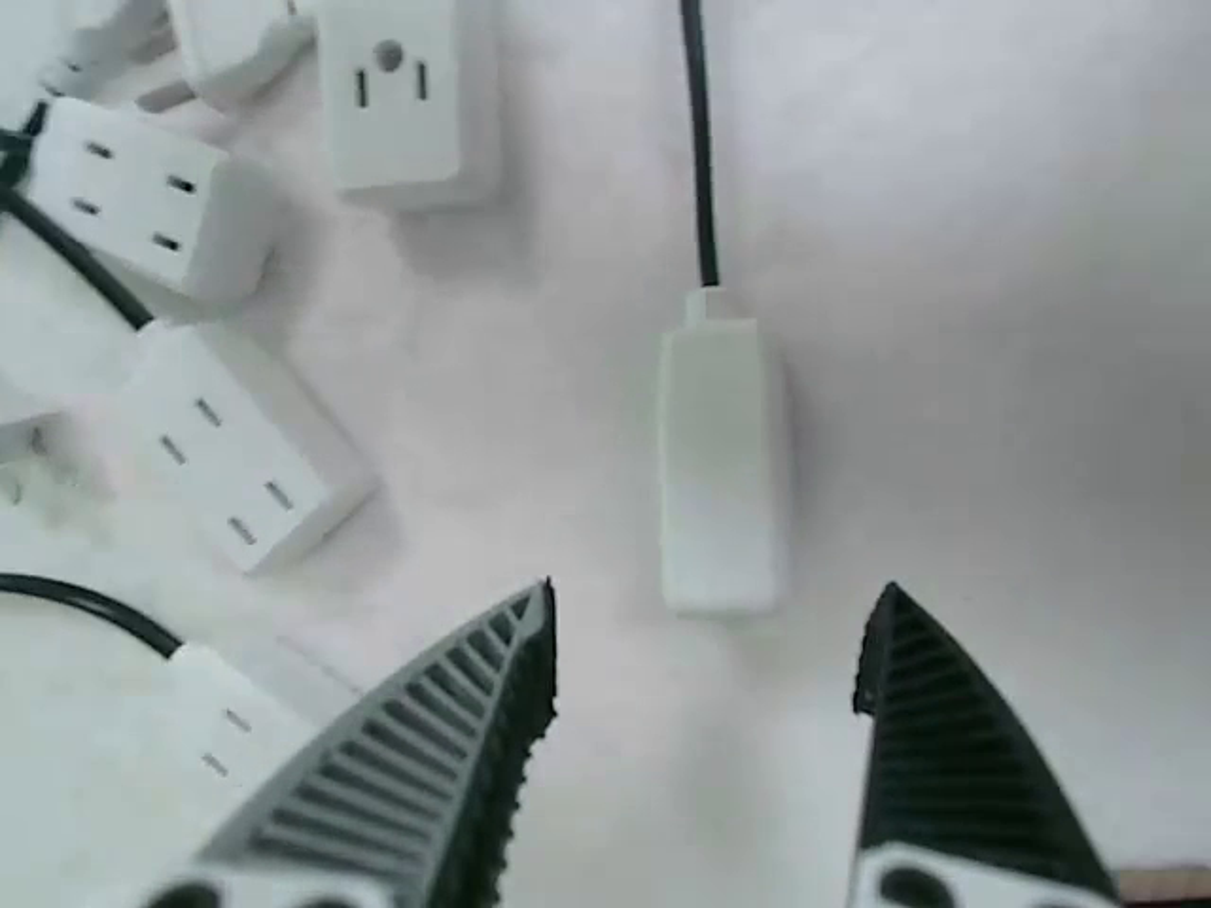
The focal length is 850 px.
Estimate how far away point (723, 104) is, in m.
0.161
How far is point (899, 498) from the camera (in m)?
0.159
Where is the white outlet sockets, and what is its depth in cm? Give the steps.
Position in the image: (388, 97)
Edges: (323, 107), (497, 100)
Apparent size = √((497 - 323)² + (107 - 100)²) = 174 px
True size ≈ 3.3 cm
Depth = focal length · true size / apparent size = 850 · 3.3 / 174 = 16.1 cm
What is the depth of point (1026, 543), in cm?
15.5
